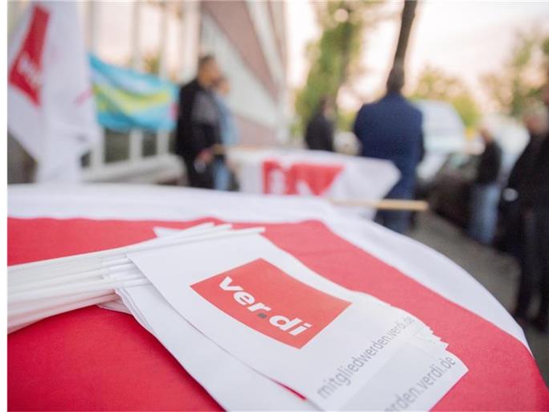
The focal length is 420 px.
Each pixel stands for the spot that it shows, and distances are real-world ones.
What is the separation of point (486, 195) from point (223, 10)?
540 centimetres

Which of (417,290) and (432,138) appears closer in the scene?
(417,290)

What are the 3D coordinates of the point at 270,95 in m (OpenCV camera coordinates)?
(-0.23, -6.45, 24.46)

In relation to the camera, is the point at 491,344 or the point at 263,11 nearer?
the point at 491,344

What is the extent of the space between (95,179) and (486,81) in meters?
30.2

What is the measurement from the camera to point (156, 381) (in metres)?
0.54

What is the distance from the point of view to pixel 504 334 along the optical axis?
0.71 m

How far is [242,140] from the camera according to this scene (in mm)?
12082

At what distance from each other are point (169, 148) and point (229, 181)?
1369 millimetres

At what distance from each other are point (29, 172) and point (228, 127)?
271cm

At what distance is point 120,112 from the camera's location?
157 inches

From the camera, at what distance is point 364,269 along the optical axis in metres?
0.94

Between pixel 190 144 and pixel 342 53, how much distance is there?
40.9 feet

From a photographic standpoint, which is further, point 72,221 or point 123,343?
point 72,221

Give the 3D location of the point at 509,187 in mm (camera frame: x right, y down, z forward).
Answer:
(2358, -190, 4164)

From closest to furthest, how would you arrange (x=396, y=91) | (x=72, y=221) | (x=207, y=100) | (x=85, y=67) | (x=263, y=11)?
(x=72, y=221), (x=85, y=67), (x=396, y=91), (x=207, y=100), (x=263, y=11)

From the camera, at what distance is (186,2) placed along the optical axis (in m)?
6.02

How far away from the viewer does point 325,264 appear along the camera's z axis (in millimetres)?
948

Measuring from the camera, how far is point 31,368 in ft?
1.80

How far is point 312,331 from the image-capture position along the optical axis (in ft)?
2.07

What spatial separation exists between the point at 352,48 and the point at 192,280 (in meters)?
15.6

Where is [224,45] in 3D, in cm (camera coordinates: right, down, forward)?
(-104, -336, 879)

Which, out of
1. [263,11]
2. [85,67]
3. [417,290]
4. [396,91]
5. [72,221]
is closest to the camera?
[417,290]
